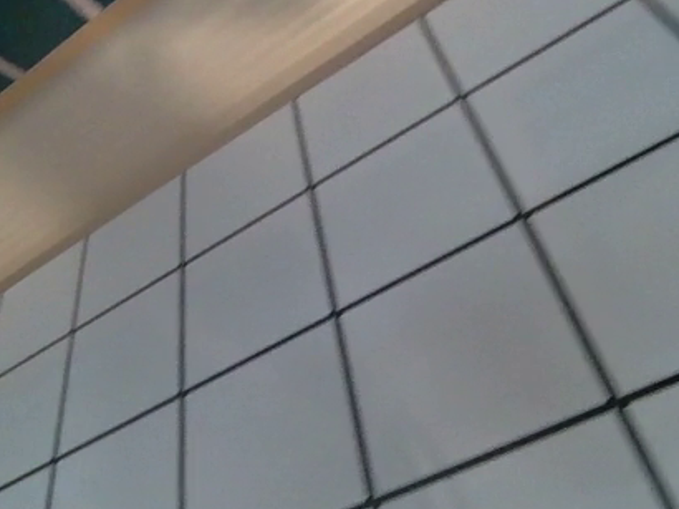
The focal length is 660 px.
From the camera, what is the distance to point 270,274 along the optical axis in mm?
369

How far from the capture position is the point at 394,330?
29.9 centimetres

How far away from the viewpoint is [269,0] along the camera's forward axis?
0.445m

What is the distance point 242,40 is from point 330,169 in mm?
131

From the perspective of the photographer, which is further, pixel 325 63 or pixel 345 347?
pixel 325 63

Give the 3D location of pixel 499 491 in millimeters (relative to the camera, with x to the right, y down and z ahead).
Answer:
(58, 85, 230)

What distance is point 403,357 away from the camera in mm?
287

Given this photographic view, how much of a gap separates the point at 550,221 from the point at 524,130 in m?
0.062

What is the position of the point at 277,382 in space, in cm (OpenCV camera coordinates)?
(-3.1, 6.3, 31.9)

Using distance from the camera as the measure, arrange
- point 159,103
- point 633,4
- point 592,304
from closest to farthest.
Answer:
point 592,304 < point 633,4 < point 159,103

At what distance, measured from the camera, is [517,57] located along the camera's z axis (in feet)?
1.189

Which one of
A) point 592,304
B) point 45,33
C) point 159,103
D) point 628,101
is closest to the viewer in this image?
point 592,304

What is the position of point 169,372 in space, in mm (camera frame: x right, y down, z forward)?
(-97, 67, 367)

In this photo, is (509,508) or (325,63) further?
(325,63)

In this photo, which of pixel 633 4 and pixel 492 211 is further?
pixel 633 4

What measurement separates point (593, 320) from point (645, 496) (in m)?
0.069

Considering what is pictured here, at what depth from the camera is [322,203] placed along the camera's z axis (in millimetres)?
382

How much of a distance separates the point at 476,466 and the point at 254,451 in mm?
111

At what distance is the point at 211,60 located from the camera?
465 mm

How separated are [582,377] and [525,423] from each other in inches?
1.05

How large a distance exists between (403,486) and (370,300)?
0.316 feet

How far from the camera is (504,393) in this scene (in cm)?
25.1

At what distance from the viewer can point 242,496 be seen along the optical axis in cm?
28.9
